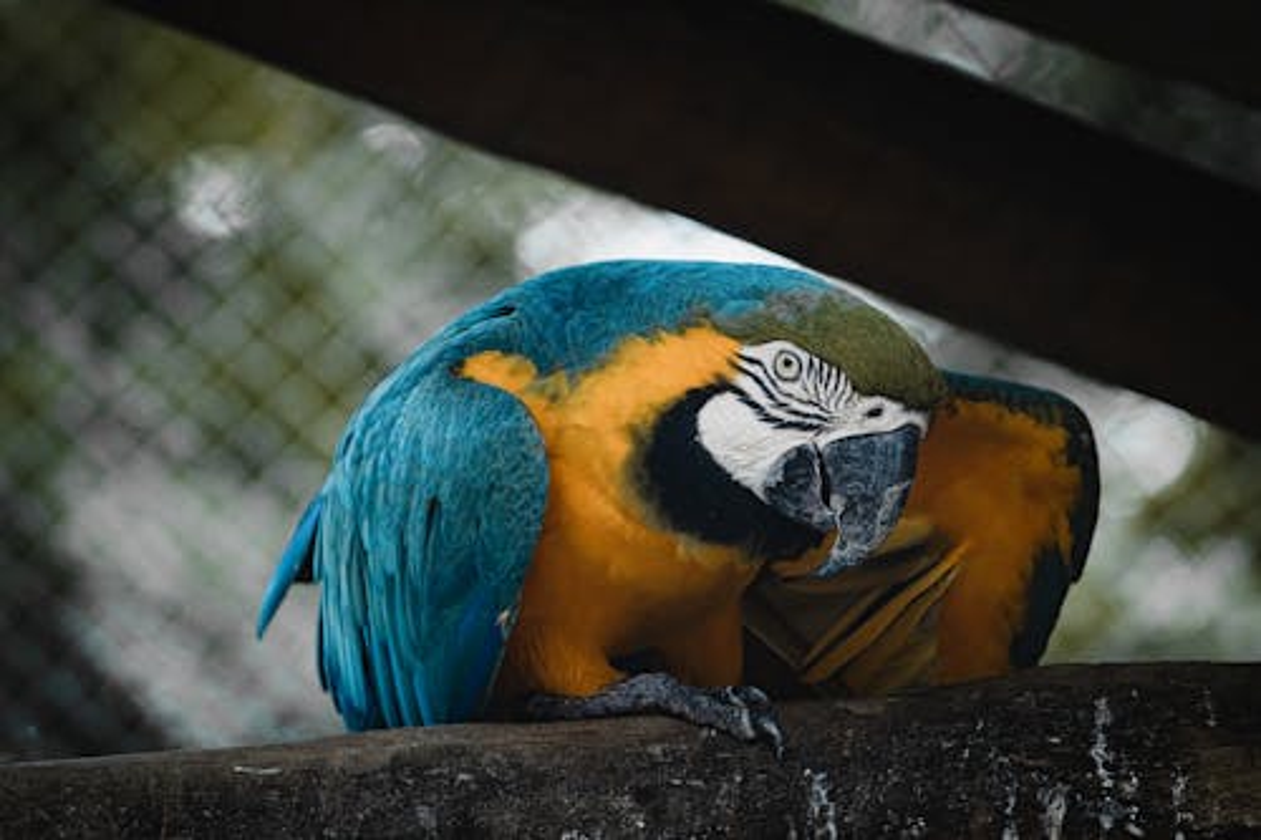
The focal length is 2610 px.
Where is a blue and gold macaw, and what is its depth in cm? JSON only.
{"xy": [682, 505], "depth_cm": 112.7}
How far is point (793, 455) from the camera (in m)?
1.119
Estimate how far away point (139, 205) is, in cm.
155.2
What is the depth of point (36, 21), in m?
1.548
